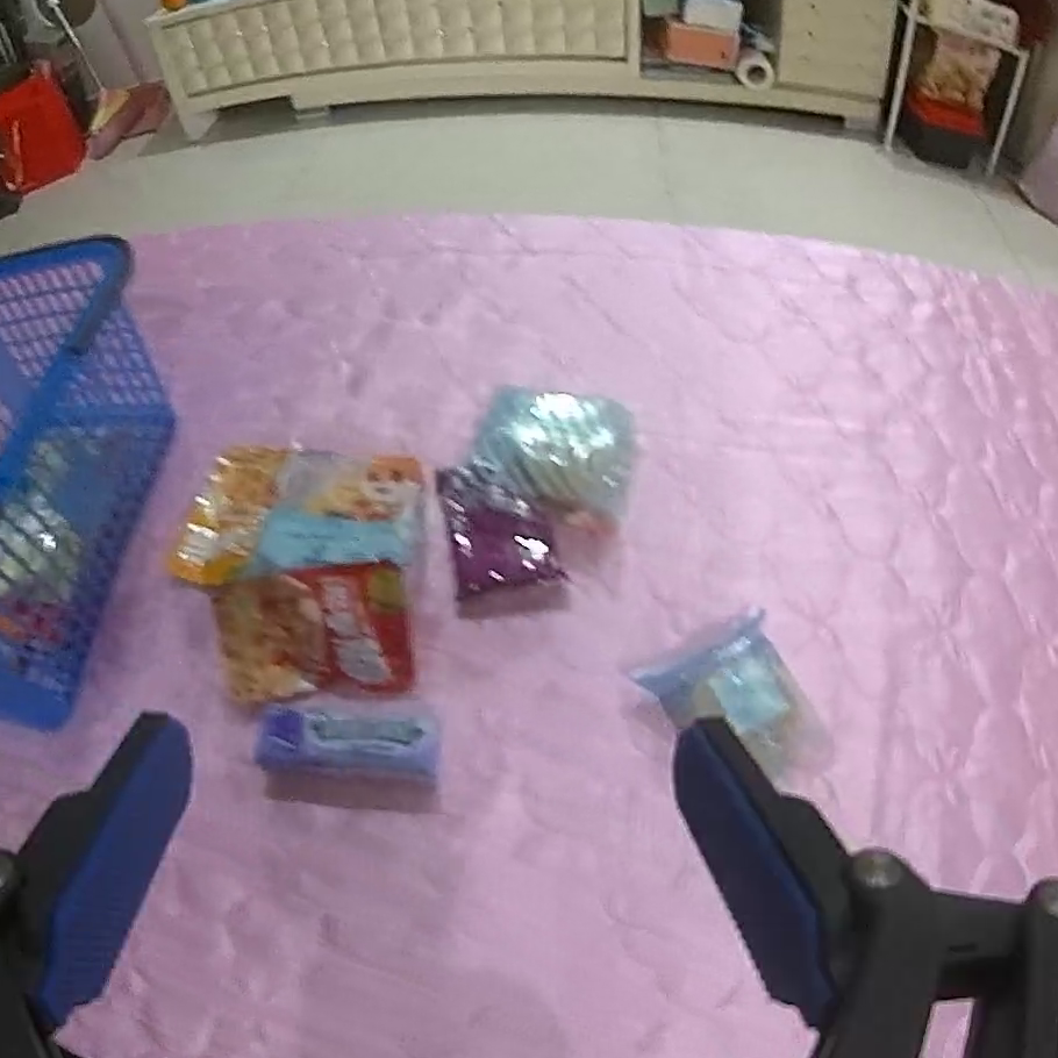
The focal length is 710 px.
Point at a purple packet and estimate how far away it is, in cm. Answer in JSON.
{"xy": [501, 541], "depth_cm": 34.0}
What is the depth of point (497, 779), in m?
0.289
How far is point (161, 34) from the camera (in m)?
1.320
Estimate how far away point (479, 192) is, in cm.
125.4
